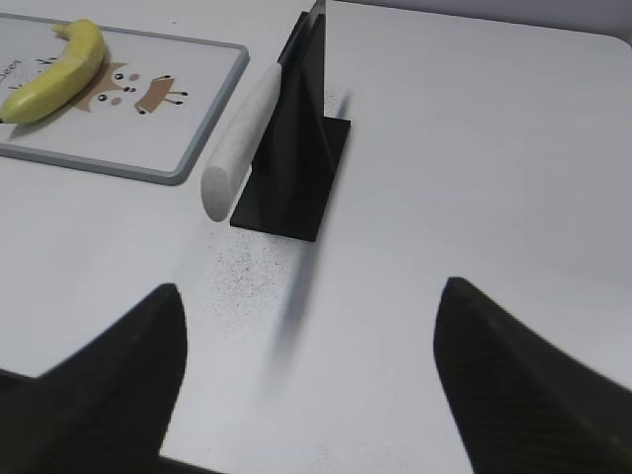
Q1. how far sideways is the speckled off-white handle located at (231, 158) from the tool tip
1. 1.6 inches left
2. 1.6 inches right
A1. 1.

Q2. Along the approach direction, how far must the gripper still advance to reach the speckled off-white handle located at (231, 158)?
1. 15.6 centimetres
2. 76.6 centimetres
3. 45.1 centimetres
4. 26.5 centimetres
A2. 1.

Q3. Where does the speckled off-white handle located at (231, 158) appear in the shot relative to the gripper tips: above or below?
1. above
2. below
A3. 1.

